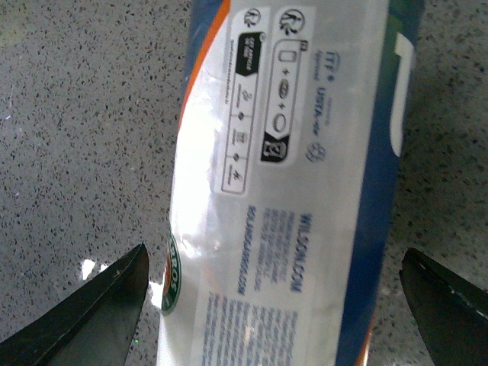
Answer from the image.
how much do we translate the arm in the plane at right angles to the fingers to target the can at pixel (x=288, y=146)
A) right by 0.003 m; down by 0.042 m
B) right by 0.003 m; up by 0.042 m
B
